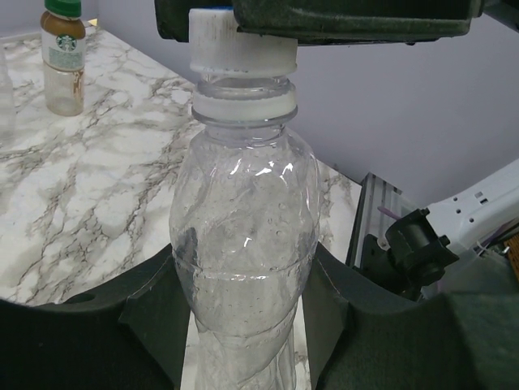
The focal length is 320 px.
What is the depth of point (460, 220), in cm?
39.1
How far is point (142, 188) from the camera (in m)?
0.466
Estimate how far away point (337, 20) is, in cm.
7.9
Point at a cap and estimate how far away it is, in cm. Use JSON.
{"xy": [224, 52], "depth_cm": 7.8}
